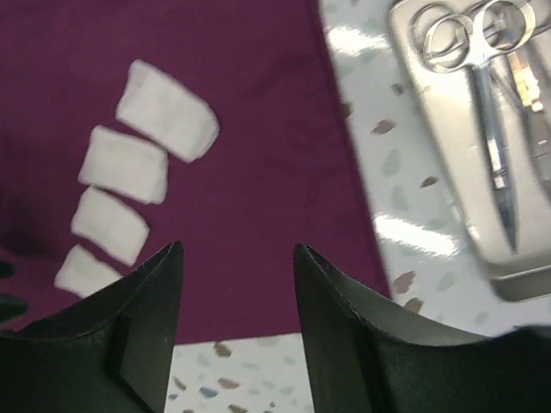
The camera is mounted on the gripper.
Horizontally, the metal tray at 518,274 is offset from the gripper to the right.
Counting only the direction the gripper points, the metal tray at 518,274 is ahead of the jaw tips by 0.051 m.
